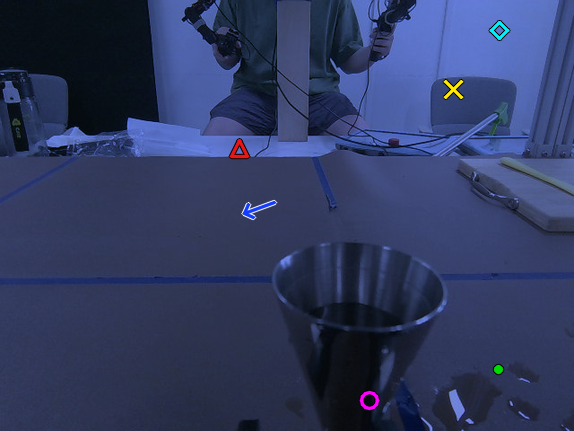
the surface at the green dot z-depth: 0.8 ft.
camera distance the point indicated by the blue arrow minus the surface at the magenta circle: 1.0 ft.
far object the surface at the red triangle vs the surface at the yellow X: The surface at the yellow X.
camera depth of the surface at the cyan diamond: 8.0 ft.
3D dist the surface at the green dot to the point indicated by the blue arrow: 1.0 ft.
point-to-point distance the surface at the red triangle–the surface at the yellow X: 5.0 ft.
